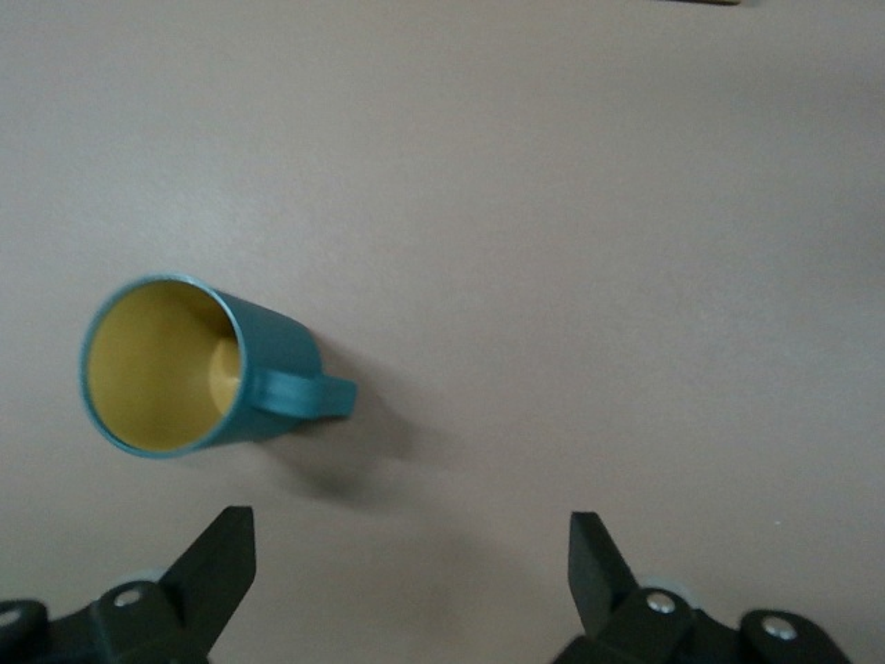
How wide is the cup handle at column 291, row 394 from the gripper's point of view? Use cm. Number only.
1.9
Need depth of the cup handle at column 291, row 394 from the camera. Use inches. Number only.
9.4
